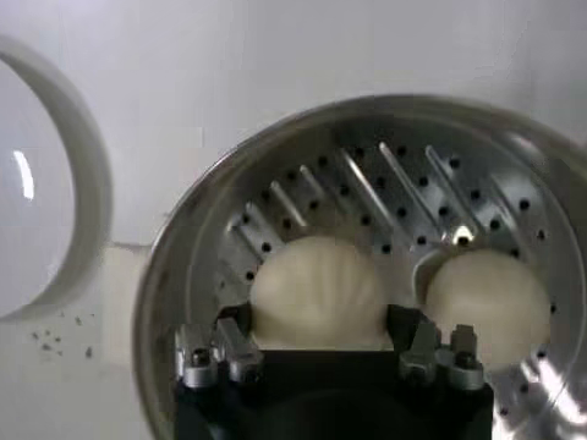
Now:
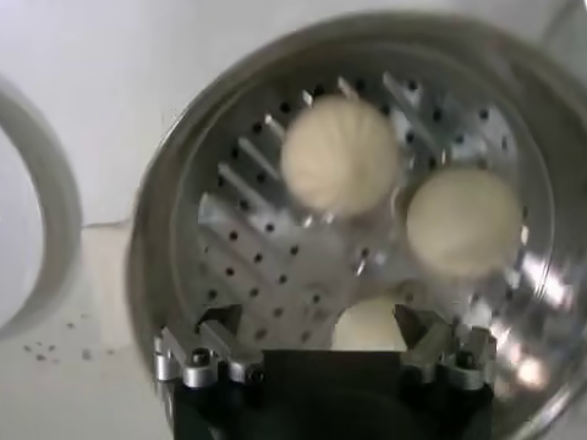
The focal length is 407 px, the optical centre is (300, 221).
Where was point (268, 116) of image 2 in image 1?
[303, 167]
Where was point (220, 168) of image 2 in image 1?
[248, 208]
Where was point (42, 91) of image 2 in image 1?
[99, 96]
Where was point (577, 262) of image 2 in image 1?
out of view
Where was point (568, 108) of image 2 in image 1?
out of view
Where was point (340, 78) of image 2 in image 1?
[382, 143]
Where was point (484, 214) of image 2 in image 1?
[508, 307]
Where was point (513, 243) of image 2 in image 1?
[534, 339]
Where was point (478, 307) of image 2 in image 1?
hidden
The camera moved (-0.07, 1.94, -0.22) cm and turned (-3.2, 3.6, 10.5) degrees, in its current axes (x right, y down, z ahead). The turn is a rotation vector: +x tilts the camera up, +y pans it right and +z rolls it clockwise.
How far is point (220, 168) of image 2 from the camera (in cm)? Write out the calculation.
Match in image 1: (248, 208)
Lens distortion: small
With the camera's turn undone = (248, 208) rotated by (3.2, -3.6, -10.5) degrees = (218, 197)
Shift in y = 197 - 168 = 29 px
Pixels from centre = 197 - 221 = -24 px
Depth = (focal length * move down - pixels from centre * move ahead) / shift = (407 * 1.94 - (-24) * (-0.22)) / 29 = (789.58 - 5.28) / 29 = 784.3 / 29 = 27.0 cm
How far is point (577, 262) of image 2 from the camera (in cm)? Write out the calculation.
Match in image 1: out of view, so can't triangulate
Depth ≈ 27.2 cm
